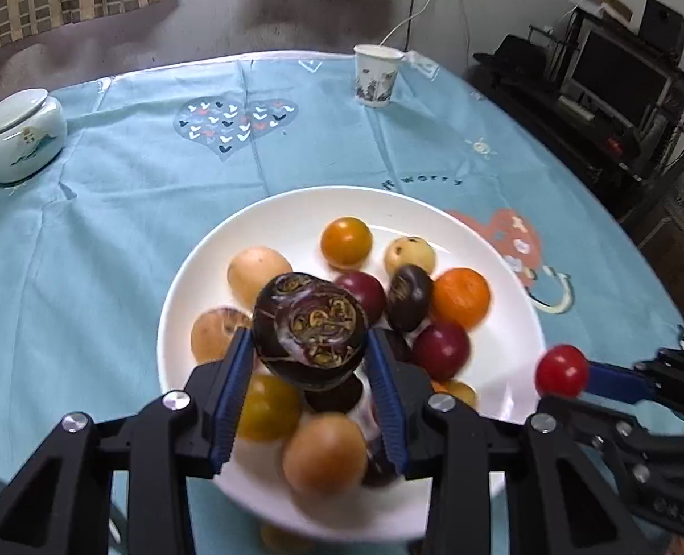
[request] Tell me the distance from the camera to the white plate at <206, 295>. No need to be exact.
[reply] 22 cm
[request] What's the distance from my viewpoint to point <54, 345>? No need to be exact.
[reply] 19 cm
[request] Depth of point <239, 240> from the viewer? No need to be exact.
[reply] 24 cm
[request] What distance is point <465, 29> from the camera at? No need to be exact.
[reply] 102 cm
